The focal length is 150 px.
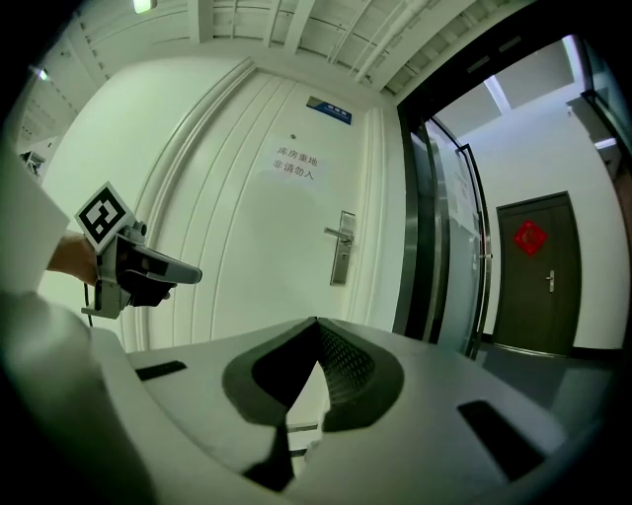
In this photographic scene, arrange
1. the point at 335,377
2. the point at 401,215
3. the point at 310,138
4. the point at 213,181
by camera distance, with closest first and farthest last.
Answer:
the point at 335,377, the point at 213,181, the point at 310,138, the point at 401,215

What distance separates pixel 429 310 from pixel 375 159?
2.477 ft

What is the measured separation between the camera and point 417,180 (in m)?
0.668

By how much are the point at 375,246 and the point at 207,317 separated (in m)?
0.683

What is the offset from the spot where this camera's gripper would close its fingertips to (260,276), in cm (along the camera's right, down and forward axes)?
(-18.9, 4.0, 38.1)

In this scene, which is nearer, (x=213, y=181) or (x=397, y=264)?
(x=213, y=181)

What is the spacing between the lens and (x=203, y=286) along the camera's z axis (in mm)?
411

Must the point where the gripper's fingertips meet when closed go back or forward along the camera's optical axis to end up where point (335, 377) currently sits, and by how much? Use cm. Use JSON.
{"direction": "back", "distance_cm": 2.2}

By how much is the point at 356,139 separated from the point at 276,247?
69.1cm

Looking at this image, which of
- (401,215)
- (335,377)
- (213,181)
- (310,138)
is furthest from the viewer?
(401,215)

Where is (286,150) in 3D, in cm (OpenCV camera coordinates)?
(-12.6, -40.9, 54.2)

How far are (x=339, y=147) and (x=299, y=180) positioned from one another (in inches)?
11.18

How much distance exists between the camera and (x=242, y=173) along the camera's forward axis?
1.570ft

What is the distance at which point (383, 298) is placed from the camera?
62.8cm

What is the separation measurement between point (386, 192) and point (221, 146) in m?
0.749

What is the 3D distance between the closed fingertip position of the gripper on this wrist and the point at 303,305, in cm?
46.0

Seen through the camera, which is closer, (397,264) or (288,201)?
(288,201)

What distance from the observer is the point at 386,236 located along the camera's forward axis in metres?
0.650

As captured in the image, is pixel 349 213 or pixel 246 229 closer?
pixel 246 229

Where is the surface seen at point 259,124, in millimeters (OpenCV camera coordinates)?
(-248, -533, 503)

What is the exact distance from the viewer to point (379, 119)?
70.7cm

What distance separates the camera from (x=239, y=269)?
462 mm

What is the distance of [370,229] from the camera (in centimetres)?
61.1

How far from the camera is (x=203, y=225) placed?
425 millimetres

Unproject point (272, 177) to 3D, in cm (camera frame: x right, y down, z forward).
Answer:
(-17.1, -27.4, 51.9)

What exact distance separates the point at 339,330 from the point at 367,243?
55.6 centimetres

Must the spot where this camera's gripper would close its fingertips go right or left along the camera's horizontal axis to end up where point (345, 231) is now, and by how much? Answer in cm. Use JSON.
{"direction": "right", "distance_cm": 12.1}
